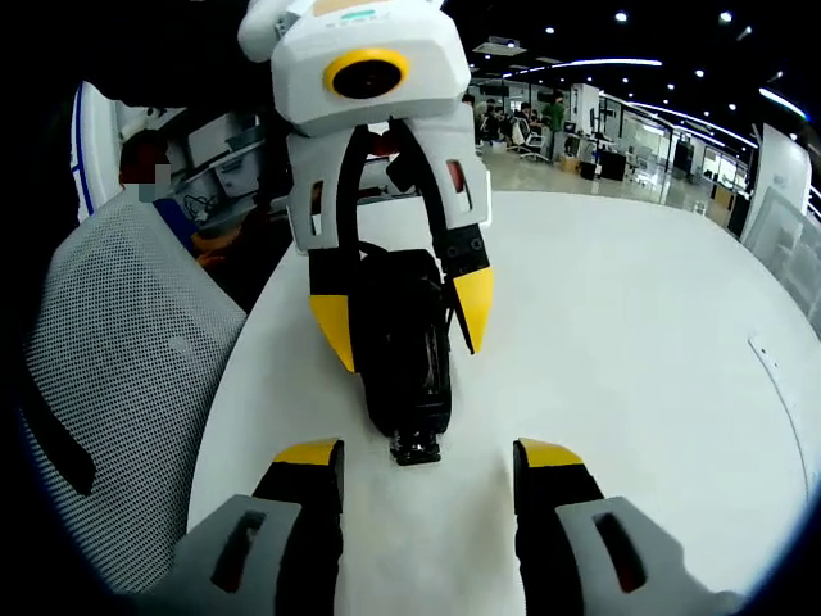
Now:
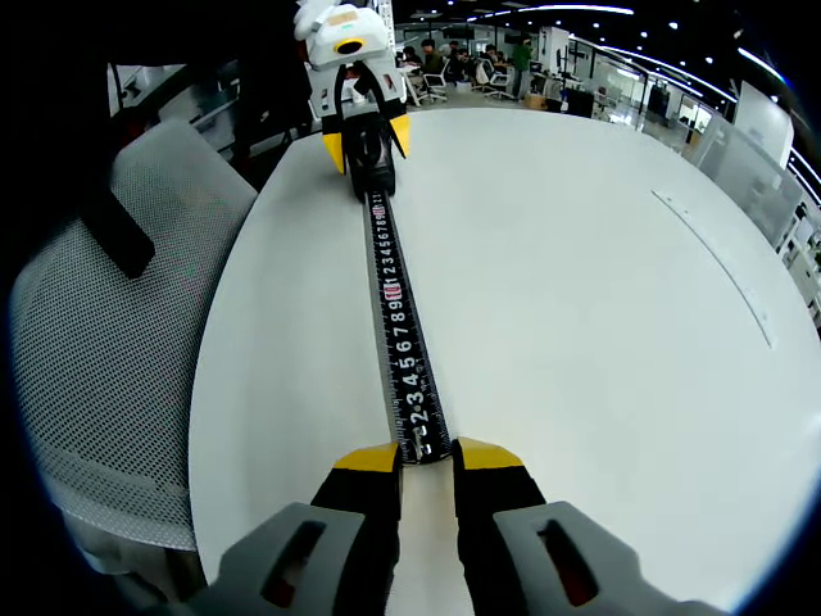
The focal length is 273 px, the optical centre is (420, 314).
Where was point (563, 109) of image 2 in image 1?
[597, 173]
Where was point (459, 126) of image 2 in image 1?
[530, 230]
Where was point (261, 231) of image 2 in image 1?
[237, 425]
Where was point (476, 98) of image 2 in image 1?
[511, 159]
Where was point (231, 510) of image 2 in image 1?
out of view
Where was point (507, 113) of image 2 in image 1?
[577, 203]
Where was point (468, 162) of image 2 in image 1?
[562, 329]
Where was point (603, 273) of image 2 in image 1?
[695, 546]
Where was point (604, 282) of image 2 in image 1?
out of view
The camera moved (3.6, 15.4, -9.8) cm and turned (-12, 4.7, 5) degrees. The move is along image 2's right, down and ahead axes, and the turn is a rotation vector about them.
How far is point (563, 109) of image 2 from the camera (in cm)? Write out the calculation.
In image 1: (597, 173)
Lens distortion: too large to triangulate
Estimated depth ≈ 299.6 cm
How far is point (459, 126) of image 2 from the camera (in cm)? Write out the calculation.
In image 1: (530, 230)
Lens distortion: too large to triangulate
Estimated depth ≈ 41.3 cm
